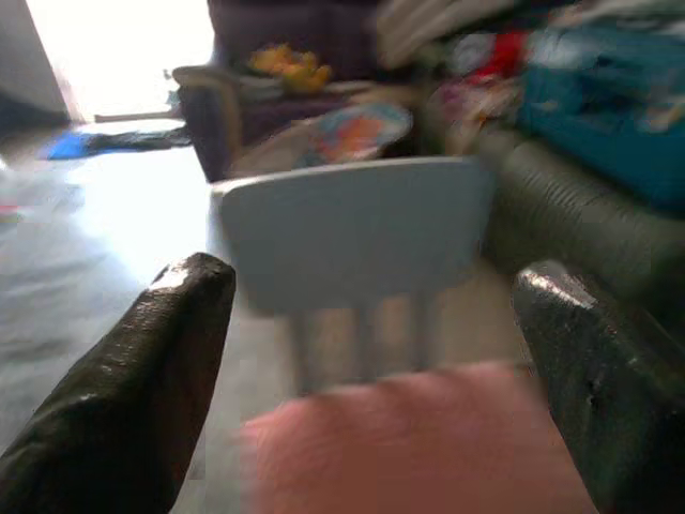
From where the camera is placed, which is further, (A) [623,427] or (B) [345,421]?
(B) [345,421]

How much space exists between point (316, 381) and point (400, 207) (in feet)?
0.893

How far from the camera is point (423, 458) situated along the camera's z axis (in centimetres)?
51.3

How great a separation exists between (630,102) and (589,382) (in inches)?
39.60

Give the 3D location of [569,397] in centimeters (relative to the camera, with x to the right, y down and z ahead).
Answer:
(4.1, 2.6, 8.0)

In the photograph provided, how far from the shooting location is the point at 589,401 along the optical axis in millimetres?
73

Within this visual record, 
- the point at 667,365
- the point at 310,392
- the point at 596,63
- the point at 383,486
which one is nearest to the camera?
the point at 667,365

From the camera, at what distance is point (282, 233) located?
527 mm

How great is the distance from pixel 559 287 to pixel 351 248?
46.9cm

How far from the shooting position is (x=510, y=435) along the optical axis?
54.6cm

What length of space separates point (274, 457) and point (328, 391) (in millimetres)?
118

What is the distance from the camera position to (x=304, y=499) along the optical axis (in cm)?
47.3

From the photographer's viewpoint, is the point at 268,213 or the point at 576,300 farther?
the point at 268,213

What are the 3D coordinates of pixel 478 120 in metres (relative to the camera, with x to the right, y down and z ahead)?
(0.394, -0.404, 1.305)

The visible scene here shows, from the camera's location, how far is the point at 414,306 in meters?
0.635

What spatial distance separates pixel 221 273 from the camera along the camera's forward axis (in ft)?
0.307

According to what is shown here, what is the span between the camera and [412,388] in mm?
599

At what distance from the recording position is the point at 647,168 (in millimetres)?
848

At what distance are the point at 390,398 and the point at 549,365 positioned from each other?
0.521m

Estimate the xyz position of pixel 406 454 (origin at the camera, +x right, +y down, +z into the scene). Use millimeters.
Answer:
(70, 235, 516)

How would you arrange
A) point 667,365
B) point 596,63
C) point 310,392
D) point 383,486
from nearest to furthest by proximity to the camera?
point 667,365 < point 383,486 < point 310,392 < point 596,63

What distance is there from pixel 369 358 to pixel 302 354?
0.104 metres

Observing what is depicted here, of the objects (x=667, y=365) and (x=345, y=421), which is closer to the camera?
(x=667, y=365)
